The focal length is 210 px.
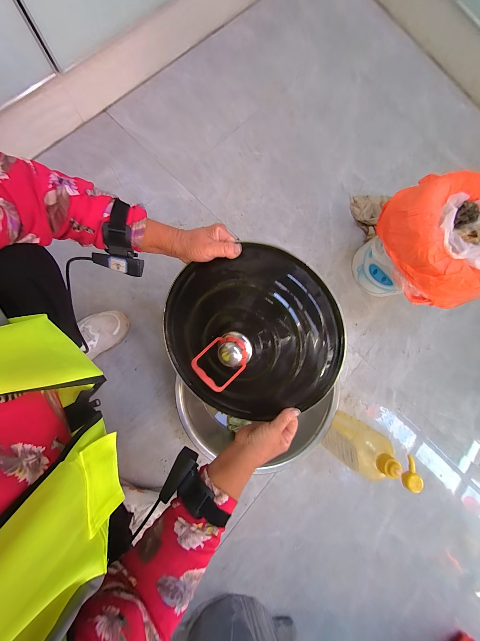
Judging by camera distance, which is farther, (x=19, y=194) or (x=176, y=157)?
(x=176, y=157)

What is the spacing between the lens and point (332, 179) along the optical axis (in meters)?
0.728

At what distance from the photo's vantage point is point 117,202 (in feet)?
0.985

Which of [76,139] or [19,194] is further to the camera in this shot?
[76,139]

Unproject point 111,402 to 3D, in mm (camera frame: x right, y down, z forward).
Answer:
(-333, 214, 557)

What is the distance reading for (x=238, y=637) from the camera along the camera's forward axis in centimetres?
46.4

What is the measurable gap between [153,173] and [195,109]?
24.8cm

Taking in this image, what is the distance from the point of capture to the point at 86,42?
517 mm

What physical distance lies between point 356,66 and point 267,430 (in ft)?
4.102

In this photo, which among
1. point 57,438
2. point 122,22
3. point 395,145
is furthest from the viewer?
point 395,145

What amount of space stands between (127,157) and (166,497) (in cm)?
84.4

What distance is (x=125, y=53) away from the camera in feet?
1.882

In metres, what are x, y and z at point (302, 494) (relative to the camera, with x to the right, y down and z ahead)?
(0.173, 0.479, 0.592)

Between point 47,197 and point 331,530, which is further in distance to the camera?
point 331,530

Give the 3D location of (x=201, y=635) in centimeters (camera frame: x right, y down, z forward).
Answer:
(-8.6, 70.2, 47.9)

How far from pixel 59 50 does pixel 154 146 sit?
9.84 inches

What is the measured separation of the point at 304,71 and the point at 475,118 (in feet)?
2.276

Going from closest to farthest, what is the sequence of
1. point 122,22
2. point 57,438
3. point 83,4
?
point 57,438 < point 83,4 < point 122,22

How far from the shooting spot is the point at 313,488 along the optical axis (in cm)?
60.0

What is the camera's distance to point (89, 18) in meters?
0.490

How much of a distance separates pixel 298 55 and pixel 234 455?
1211 millimetres

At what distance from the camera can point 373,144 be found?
0.778m

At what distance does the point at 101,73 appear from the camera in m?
0.557
